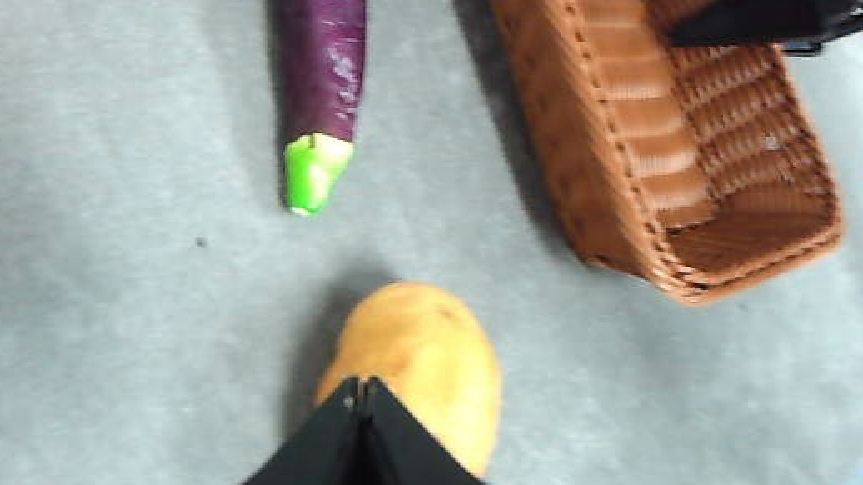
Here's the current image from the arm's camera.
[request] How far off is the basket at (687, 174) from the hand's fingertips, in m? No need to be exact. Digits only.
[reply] 0.39
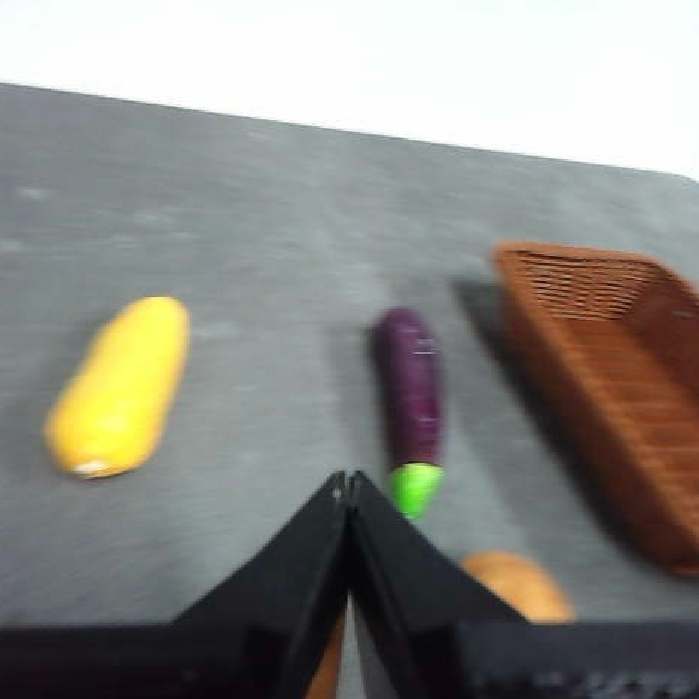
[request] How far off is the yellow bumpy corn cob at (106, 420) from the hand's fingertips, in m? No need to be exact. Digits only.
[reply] 0.22
